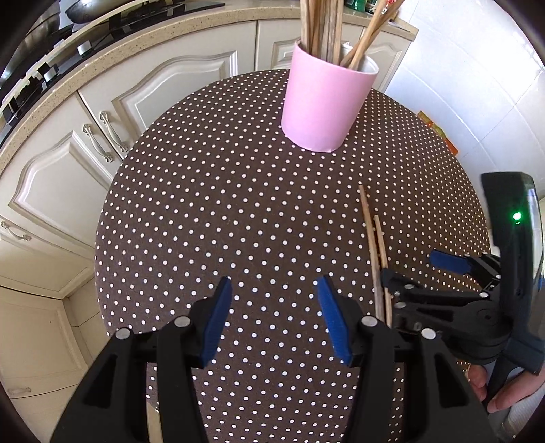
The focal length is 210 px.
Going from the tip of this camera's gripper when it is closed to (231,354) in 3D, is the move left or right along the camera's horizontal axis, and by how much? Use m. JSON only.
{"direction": "left", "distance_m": 0.034}

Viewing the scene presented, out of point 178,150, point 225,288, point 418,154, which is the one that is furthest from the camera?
point 418,154

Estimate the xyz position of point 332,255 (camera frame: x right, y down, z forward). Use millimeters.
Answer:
(52, 25, 181)

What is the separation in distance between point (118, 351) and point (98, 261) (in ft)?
0.52

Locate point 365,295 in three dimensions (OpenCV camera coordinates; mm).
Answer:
(83, 62, 171)

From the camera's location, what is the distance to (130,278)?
0.15 metres

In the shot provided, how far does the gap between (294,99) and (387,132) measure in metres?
0.17

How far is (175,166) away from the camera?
19.7 cm

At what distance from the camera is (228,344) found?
0.15m

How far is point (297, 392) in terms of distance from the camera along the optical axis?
137mm

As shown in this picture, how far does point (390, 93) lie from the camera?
0.81 metres

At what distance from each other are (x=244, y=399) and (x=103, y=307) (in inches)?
6.13

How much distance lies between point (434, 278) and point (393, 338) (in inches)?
7.25

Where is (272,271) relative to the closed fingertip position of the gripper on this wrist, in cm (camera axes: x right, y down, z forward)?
(-0.1, 0.1, 4.1)

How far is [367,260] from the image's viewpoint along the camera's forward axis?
183mm

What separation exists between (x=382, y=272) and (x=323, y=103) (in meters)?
0.16

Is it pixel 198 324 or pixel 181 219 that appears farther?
pixel 181 219

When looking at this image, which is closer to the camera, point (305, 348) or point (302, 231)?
point (305, 348)

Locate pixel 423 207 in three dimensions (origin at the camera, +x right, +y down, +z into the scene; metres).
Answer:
(0.187, -0.026, 0.213)

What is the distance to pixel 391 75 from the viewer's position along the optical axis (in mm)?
721

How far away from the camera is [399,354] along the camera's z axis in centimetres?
6.1

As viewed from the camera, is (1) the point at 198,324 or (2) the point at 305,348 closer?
(1) the point at 198,324

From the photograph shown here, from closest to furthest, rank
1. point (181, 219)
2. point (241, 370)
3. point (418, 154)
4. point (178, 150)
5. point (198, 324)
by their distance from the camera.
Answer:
point (198, 324)
point (241, 370)
point (181, 219)
point (178, 150)
point (418, 154)

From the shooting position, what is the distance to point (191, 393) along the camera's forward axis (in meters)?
0.04

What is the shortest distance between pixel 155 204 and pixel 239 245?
0.10m

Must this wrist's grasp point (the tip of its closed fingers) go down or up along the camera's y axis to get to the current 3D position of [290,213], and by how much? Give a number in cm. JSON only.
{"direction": "up", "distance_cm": 4.8}

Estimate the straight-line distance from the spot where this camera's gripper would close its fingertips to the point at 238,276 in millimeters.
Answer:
47
